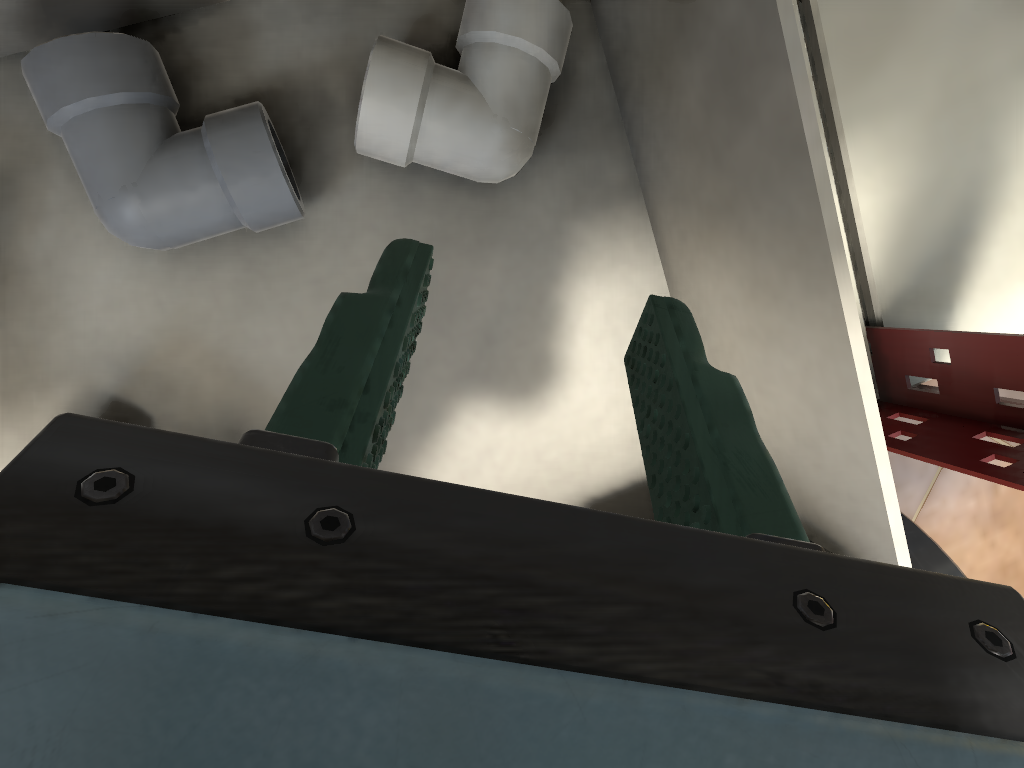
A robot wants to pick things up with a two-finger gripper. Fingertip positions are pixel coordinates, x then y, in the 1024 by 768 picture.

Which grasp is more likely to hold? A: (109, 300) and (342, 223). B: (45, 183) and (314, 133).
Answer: B

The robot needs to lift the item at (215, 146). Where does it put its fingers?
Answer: [[168, 28], [200, 282]]

